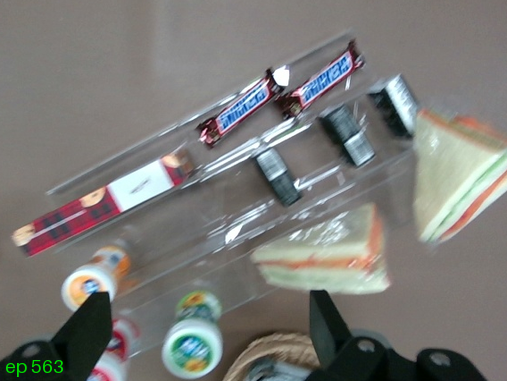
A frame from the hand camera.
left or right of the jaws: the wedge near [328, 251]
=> right
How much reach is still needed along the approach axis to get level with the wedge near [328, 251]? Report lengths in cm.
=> 17.1
